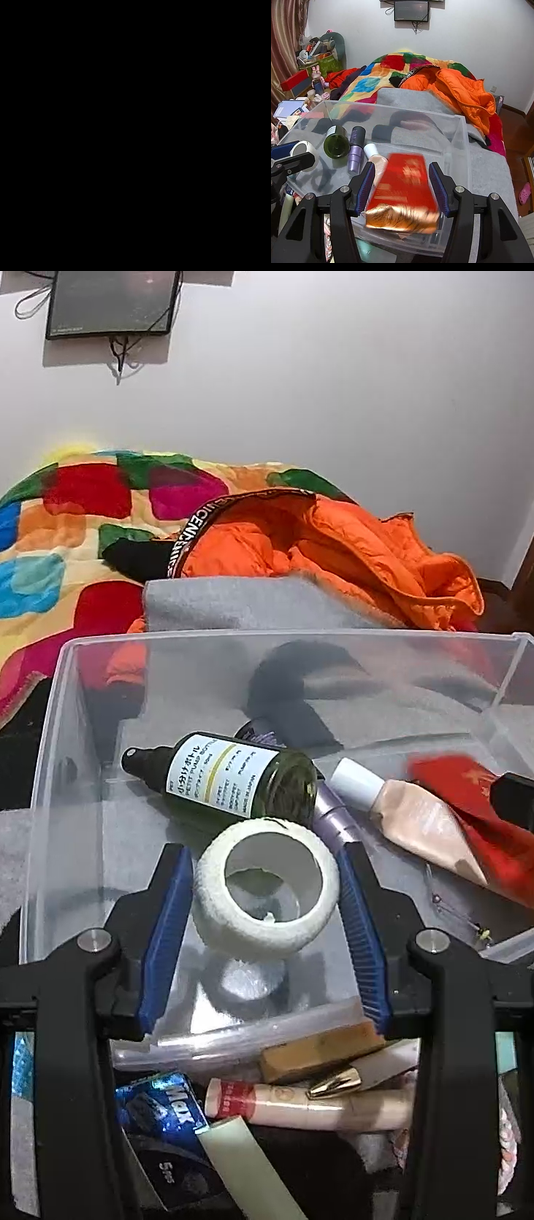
* **lens-to-spot at (x=357, y=206) distance (meters):** 0.064
* **the spot at (x=338, y=180) depth (meters):** 0.164
* **the red packet @ (x=405, y=182) distance from viewpoint (meters):** 0.137
